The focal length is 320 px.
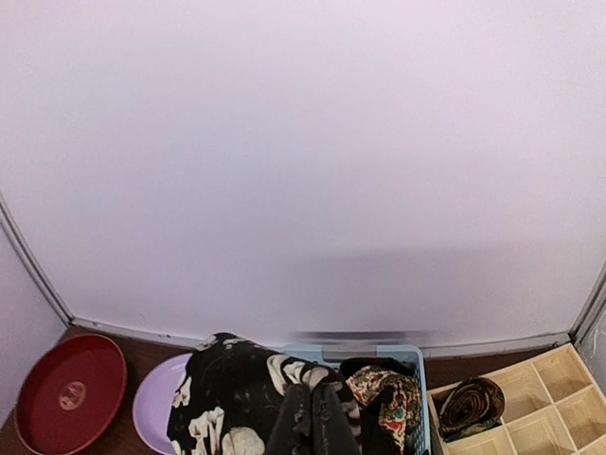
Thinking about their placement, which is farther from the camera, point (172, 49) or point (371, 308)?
point (371, 308)

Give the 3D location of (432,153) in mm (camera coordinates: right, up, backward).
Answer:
(142, 82, -342)

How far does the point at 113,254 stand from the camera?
1.704 ft

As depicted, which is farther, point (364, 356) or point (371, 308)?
point (371, 308)

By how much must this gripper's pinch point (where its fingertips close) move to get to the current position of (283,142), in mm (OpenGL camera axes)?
(-29, 151, -274)

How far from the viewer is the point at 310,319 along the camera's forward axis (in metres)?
0.511

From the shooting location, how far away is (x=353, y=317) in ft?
1.621

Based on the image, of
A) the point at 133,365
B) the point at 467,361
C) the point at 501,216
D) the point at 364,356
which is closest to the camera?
the point at 501,216

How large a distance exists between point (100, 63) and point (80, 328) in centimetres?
64.4

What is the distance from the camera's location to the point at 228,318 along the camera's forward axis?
1.791ft

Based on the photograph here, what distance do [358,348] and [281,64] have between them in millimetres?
384

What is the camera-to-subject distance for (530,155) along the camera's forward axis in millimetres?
317

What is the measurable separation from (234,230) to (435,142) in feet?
0.940

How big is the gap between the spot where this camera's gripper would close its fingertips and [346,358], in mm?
375

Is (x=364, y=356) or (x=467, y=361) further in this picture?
(x=467, y=361)

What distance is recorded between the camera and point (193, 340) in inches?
23.39

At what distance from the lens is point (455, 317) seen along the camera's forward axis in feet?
1.524

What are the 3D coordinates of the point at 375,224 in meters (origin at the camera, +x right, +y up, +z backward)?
(0.086, 0.002, -0.401)

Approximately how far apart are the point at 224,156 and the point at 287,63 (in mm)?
139

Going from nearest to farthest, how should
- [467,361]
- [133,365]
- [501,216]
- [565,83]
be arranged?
[565,83] < [501,216] < [467,361] < [133,365]

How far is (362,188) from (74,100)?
439 mm

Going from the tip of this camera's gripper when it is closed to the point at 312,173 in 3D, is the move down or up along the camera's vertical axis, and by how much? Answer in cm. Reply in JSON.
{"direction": "up", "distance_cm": 11.6}

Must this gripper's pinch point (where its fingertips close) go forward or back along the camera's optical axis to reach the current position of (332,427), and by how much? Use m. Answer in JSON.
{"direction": "back", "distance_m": 0.025}

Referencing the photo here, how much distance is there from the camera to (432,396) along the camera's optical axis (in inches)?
14.90

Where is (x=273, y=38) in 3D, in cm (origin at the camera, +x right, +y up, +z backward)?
(-3.7, 20.0, -30.4)

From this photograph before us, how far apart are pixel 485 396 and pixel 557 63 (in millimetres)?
418

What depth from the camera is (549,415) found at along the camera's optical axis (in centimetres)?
30.3
